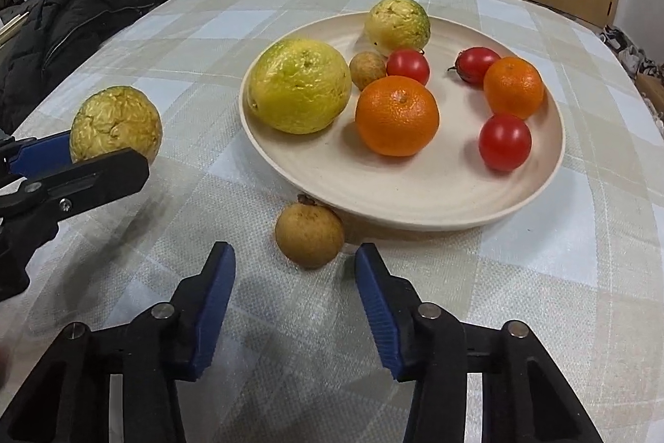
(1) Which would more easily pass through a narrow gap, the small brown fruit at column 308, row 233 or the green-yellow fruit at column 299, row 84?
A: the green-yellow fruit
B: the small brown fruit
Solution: B
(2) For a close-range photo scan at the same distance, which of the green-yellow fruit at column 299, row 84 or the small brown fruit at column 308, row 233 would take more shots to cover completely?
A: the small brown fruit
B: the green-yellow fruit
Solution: B
